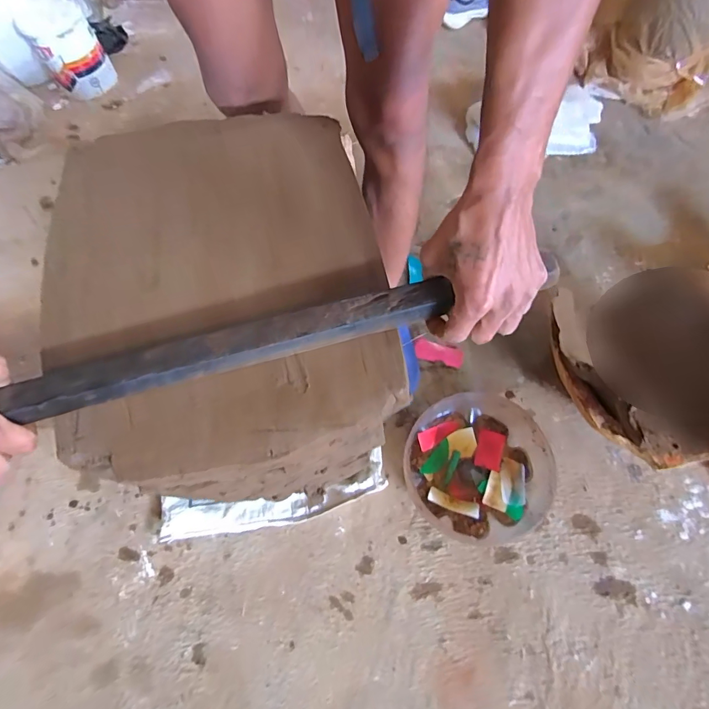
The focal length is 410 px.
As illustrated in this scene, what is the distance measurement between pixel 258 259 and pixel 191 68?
4.378ft

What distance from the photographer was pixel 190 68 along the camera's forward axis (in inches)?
53.20

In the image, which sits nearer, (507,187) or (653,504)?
(507,187)

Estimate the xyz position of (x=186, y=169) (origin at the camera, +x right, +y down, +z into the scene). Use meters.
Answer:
(-0.190, -0.211, 0.473)

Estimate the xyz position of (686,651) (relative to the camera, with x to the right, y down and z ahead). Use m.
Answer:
(0.521, 0.467, 0.650)

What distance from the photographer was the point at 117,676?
0.693m

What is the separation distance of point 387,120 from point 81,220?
35.3 centimetres

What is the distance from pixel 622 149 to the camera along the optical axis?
113.3cm

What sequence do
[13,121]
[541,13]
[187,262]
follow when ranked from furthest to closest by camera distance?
[13,121] → [187,262] → [541,13]

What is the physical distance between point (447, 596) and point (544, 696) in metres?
0.188

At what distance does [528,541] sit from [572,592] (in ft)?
0.316

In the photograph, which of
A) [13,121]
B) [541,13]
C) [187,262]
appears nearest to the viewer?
[541,13]

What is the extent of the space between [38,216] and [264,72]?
96.0cm

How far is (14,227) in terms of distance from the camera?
113.7cm

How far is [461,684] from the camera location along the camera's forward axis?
0.655 m

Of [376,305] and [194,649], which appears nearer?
[376,305]

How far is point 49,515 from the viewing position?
0.823 metres

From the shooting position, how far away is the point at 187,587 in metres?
0.751

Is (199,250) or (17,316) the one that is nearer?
(199,250)

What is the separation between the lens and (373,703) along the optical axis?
0.649 m

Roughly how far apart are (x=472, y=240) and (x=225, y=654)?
2.520ft

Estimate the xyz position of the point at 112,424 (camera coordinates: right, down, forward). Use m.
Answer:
(-0.212, 0.061, 0.369)

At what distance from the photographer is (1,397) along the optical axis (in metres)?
0.346
